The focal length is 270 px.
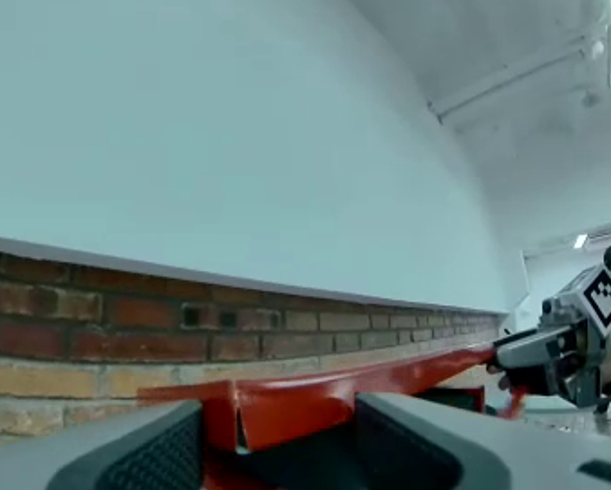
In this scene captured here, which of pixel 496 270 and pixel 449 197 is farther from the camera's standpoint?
pixel 496 270

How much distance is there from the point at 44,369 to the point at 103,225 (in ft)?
0.81

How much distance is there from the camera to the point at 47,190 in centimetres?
24.8

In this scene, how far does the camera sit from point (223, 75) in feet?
1.65

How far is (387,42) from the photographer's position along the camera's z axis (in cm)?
165.4

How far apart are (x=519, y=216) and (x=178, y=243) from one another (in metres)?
3.75

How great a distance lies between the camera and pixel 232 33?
0.56m

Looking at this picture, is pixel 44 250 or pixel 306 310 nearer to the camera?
pixel 44 250

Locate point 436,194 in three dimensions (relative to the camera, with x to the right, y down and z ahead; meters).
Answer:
(0.676, -0.264, 1.347)

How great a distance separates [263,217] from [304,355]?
36.2 centimetres

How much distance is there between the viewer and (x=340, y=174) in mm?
713

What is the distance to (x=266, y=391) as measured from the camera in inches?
3.32

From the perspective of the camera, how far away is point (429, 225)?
3.753 feet

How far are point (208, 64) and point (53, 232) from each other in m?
0.44

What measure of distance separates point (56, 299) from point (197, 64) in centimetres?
49.6

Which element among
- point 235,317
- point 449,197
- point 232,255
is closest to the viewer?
point 232,255

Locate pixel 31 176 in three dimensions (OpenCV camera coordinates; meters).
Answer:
(-0.329, -0.090, 0.235)

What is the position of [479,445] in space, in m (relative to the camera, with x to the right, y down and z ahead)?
(0.042, 0.046, 0.049)

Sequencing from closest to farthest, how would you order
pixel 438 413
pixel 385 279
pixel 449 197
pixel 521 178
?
1. pixel 438 413
2. pixel 385 279
3. pixel 449 197
4. pixel 521 178

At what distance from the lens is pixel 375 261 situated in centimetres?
72.9

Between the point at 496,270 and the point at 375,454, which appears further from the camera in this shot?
the point at 496,270

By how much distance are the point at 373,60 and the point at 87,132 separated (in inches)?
54.82

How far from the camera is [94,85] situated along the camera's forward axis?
0.31 m
